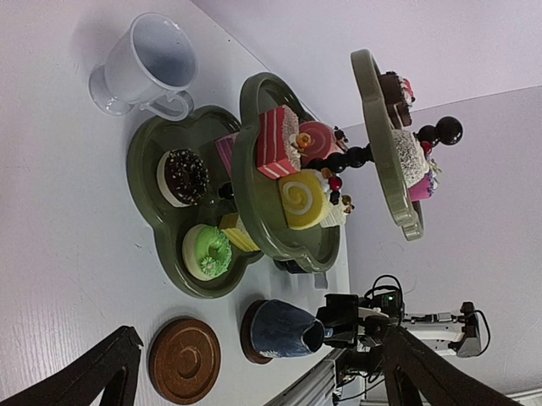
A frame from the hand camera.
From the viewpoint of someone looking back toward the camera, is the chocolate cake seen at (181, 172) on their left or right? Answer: right
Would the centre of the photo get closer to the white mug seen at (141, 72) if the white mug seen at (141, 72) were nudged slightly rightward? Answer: yes
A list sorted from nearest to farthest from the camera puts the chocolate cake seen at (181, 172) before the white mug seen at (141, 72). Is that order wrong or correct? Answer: wrong
